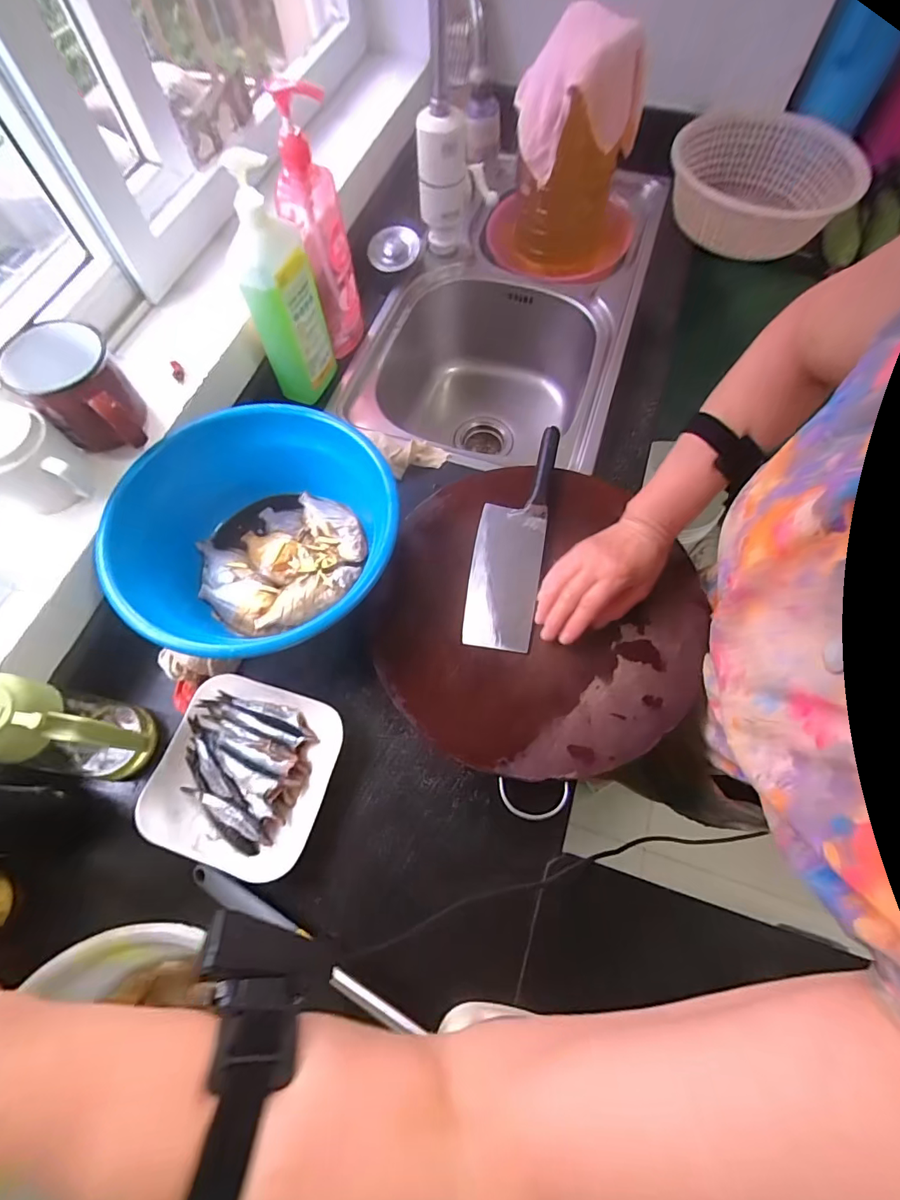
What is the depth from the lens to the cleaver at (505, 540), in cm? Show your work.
Opposite edges: (546, 428), (513, 652)
Real size across the view: about 26.0 cm
Apparent size = sqrt((546 - 513)^2 + (652 - 428)^2) = 226 px
Focal length: about 490 px
Depth = focal length * real size / apparent size = 490 * 26.0 / 226 = 56.4 cm
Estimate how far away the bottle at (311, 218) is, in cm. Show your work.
Opposite edges: (285, 79), (338, 360)
Real size across the view: about 35.5 cm
Apparent size = sqrt((338 - 285)^2 + (360 - 79)^2) = 286 px
Depth = focal length * real size / apparent size = 490 * 35.5 / 286 = 60.8 cm
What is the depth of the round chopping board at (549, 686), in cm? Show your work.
Opposite edges: (377, 624), (710, 624)
Real size across the view: about 36.5 cm
Apparent size = 710 - 377 = 333 px
Depth = focal length * real size / apparent size = 490 * 36.5 / 333 = 53.7 cm
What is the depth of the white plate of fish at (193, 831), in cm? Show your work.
Opposite edges: (278, 688), (207, 867)
Real size across the view: about 19.4 cm
Apparent size = sqrt((278 - 207)^2 + (867 - 688)^2) = 193 px
Depth = focal length * real size / apparent size = 490 * 19.4 / 193 = 49.3 cm
